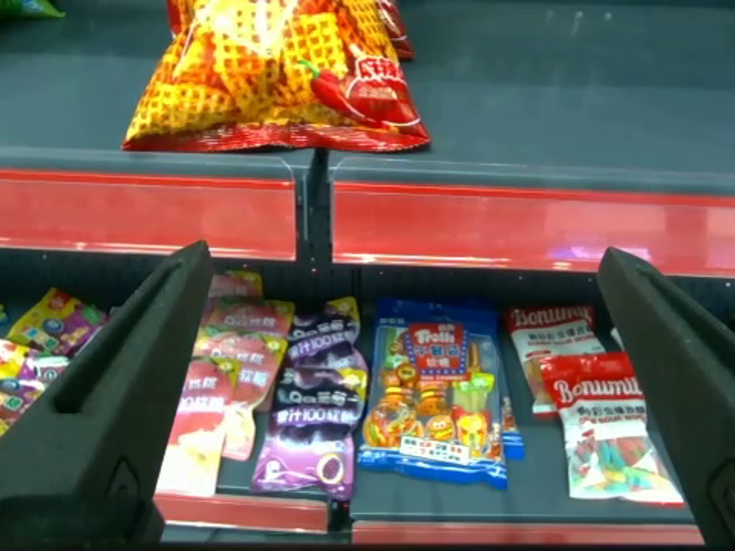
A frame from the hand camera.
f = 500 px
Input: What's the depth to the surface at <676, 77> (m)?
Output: ~0.330 m
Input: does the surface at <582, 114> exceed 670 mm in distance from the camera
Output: no
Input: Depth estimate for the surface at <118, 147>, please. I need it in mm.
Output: ~244 mm
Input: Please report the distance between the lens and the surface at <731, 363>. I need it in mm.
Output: ~87 mm
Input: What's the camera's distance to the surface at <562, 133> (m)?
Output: ~0.274 m
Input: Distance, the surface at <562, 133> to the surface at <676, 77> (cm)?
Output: ~12.6 cm
